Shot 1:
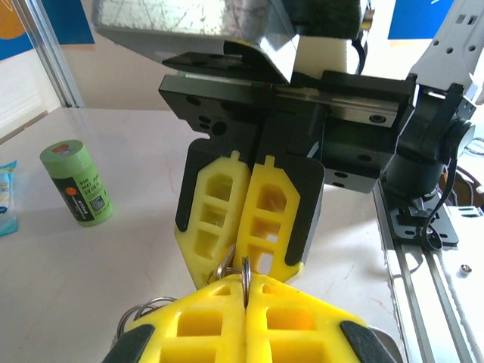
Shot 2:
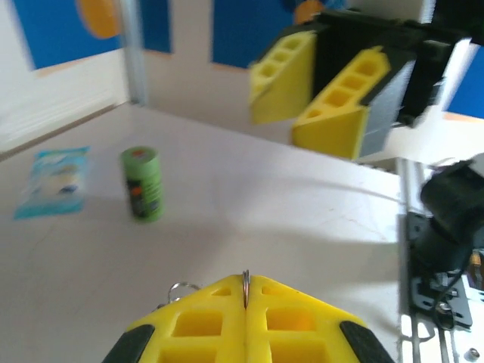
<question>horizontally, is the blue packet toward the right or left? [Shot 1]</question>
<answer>left</answer>
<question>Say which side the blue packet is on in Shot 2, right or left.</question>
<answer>left</answer>
